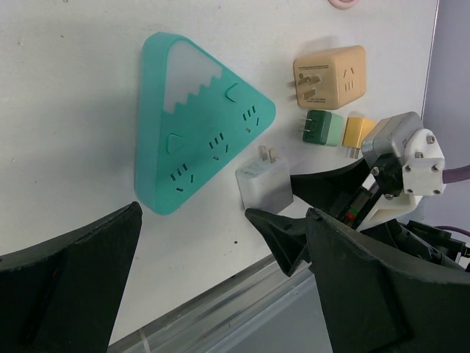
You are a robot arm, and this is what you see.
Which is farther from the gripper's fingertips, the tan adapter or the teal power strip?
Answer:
tan adapter
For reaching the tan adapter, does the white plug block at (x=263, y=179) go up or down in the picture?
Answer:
up
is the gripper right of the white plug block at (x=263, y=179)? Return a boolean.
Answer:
false
